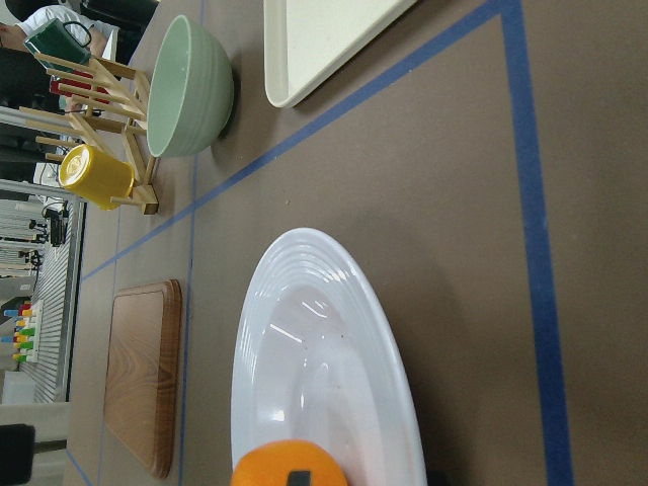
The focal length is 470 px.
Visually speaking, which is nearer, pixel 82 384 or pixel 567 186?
pixel 567 186

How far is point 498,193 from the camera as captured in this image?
0.647 feet

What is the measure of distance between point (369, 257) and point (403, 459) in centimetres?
12.1

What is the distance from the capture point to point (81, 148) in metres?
0.62

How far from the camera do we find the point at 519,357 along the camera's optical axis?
0.18m

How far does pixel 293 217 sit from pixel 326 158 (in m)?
0.05

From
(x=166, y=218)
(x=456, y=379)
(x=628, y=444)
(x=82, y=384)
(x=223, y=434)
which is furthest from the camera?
(x=82, y=384)

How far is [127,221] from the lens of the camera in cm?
79.8

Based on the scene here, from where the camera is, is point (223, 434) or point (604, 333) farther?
point (223, 434)

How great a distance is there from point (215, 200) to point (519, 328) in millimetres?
352

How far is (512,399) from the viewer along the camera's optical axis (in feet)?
0.59

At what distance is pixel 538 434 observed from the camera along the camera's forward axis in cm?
17.1

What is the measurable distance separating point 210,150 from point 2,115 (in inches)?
35.59

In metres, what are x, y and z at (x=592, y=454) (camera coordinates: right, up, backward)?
(0.090, -0.071, -0.156)

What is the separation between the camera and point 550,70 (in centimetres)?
18.4

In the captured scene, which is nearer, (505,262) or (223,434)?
(505,262)

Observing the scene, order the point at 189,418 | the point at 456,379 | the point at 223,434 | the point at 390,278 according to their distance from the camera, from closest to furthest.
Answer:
the point at 456,379 → the point at 390,278 → the point at 223,434 → the point at 189,418

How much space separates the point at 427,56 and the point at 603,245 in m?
0.13

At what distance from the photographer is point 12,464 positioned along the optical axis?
0.564 ft

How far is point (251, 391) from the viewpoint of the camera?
28.7 cm

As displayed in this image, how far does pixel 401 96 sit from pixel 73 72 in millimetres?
681

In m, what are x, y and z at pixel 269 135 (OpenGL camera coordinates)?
(-0.045, 0.087, -0.382)

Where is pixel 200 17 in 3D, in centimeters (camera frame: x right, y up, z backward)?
(-15.2, 27.6, -57.5)
